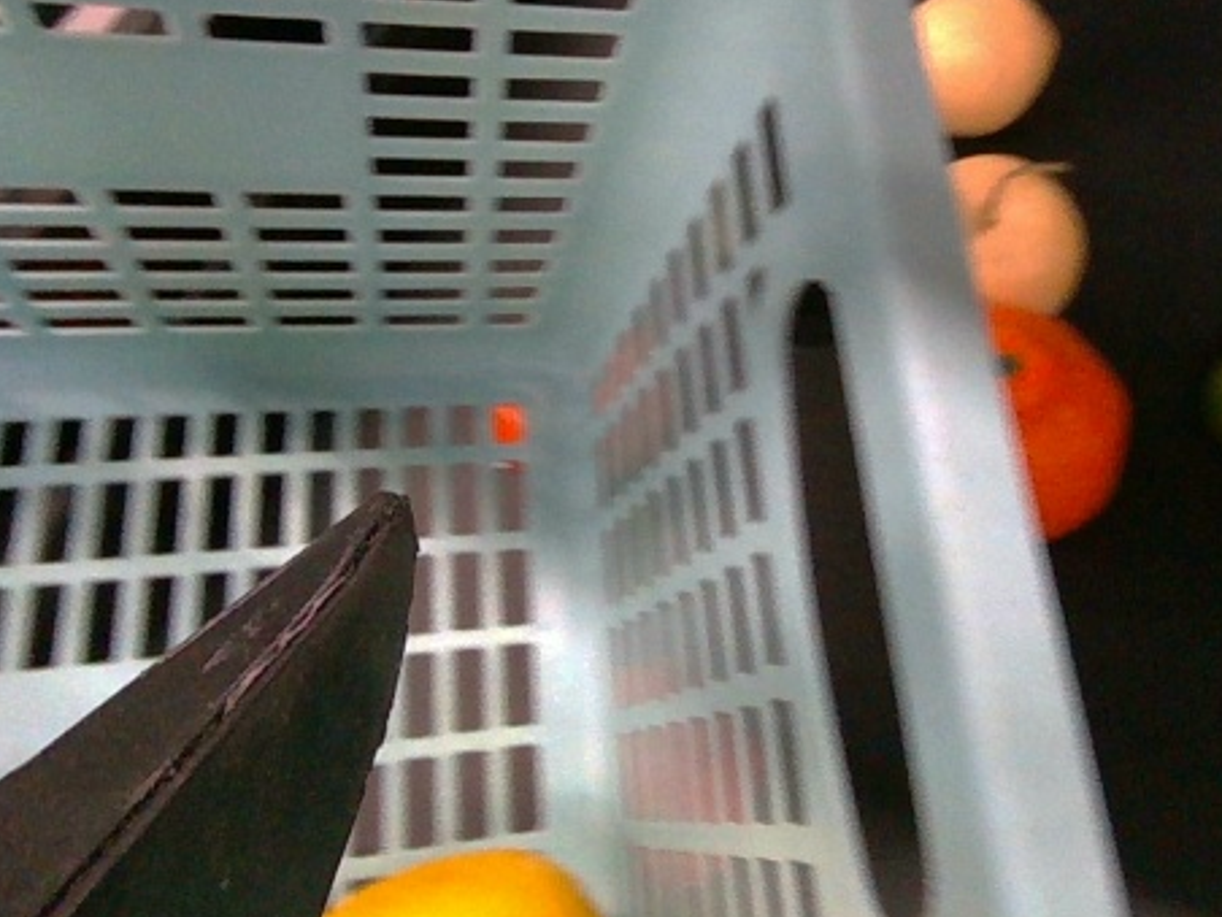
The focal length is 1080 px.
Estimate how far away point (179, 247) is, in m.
0.26
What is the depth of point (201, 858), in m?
0.07
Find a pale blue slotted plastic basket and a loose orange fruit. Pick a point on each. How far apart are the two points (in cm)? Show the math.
Pale blue slotted plastic basket: pixel (934, 339), depth ≈ 16.9 cm
Loose orange fruit: pixel (1055, 420), depth ≈ 39.5 cm
Offset across the image ≈ 9.0 cm
Depth offset = 39.5 − 16.9 = 22.6 cm
Distance = √(offset across the image² + depth offset²) = √(9.0² + 22.6²) = 24.3 cm
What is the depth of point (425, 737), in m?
0.30
